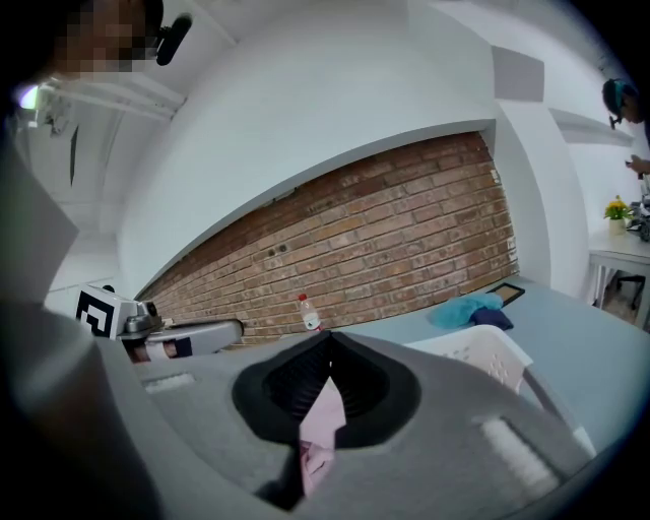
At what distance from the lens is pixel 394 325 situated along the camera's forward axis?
0.568m

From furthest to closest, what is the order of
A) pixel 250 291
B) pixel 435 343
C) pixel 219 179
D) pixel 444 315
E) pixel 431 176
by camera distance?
pixel 250 291 → pixel 219 179 → pixel 431 176 → pixel 444 315 → pixel 435 343

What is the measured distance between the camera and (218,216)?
0.642m

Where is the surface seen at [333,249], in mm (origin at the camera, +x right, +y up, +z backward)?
(23, 28, -662)

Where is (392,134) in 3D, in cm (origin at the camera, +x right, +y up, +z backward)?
(21.6, 40.9, -41.9)

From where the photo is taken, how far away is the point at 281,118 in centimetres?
50.2

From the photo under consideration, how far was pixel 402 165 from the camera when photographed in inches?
21.37

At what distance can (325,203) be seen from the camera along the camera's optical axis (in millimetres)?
645

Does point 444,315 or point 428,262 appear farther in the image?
point 428,262

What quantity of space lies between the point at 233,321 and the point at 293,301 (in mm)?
617

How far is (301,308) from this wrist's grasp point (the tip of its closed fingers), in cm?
53.8

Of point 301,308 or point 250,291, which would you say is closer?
point 301,308

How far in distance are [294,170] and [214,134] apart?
61.6 cm

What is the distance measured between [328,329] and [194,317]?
4.061 feet

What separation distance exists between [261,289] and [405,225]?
2.535ft

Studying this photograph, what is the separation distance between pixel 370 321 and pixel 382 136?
741mm

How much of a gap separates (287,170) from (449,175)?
653 mm

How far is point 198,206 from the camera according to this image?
678 mm

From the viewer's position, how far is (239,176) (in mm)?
585

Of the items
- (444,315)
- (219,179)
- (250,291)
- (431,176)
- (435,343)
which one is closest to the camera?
(435,343)

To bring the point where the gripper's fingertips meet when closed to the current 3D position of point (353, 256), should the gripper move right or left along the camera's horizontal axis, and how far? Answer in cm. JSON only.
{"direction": "right", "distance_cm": 11.5}

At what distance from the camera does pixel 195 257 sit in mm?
927

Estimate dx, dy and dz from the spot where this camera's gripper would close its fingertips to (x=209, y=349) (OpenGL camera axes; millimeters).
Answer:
(-116, -44, -15)

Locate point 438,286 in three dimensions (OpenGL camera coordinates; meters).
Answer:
(0.466, -0.132, -0.568)

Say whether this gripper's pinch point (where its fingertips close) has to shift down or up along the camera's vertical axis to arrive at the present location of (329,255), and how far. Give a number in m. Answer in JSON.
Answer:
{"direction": "up", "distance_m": 0.055}

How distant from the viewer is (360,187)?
60.0 cm
